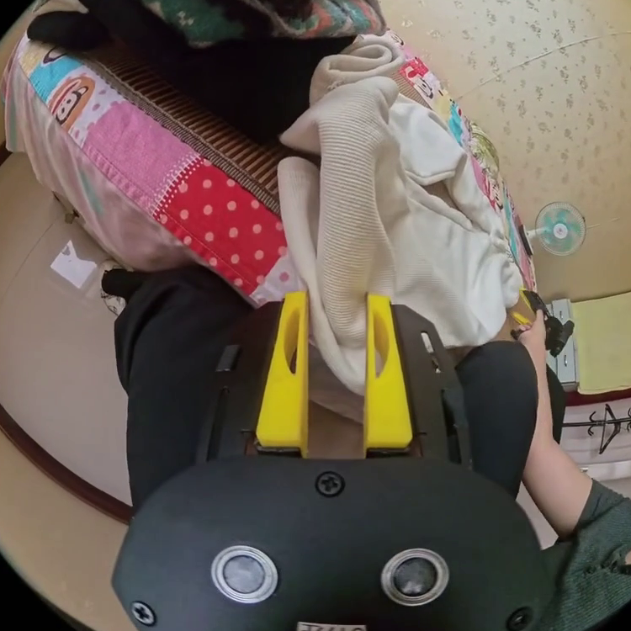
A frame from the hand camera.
what is distance of the point at x=203, y=203 to the camera
In m, please.
approximately 0.190 meters
Distance of the point at x=222, y=226 from the lens (m)?
approximately 0.200 meters
How far away from the viewer does the point at x=522, y=237 sit (m)?
approximately 1.187 meters
